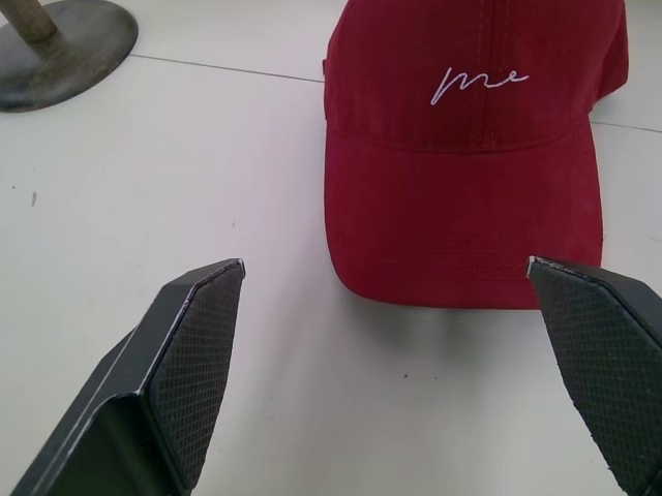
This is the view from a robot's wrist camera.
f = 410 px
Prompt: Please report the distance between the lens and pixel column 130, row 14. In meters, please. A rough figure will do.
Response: 0.40 meters.

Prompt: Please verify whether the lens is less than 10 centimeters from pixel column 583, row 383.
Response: Yes.

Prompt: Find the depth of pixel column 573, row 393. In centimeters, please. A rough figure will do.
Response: 8 centimeters.

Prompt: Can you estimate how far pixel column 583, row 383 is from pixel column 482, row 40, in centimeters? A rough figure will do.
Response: 13 centimeters.

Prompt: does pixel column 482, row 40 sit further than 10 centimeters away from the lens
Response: Yes.

